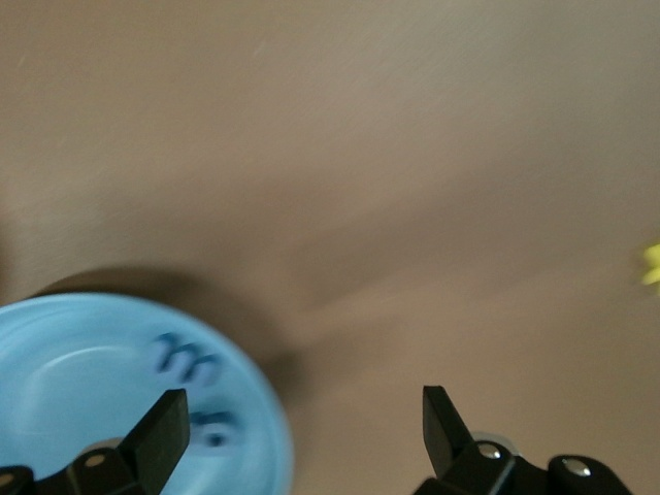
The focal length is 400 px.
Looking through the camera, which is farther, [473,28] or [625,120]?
[625,120]

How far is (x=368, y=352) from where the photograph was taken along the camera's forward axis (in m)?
0.24

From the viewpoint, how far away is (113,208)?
20.8 cm

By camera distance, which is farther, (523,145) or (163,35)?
(523,145)

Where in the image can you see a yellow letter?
[654,254]

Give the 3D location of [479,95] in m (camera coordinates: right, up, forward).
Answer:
(0.079, 0.083, 0.213)

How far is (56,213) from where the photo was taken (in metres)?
0.21

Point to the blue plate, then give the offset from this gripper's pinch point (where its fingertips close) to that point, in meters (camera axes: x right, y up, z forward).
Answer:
(72, 361), offset (-0.135, -0.003, 0.058)

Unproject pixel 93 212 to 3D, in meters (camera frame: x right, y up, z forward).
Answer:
(-0.125, 0.019, 0.208)

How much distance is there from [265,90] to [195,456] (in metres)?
0.22

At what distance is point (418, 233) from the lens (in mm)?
229

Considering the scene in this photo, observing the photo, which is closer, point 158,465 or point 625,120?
point 158,465

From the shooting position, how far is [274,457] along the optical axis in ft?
0.75

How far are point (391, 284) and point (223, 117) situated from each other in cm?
13.0

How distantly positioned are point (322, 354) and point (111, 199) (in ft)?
0.48

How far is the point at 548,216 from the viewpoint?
234mm

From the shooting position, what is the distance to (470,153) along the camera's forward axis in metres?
0.22

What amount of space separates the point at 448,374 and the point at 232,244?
0.16 metres

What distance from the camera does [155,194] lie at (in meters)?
0.21
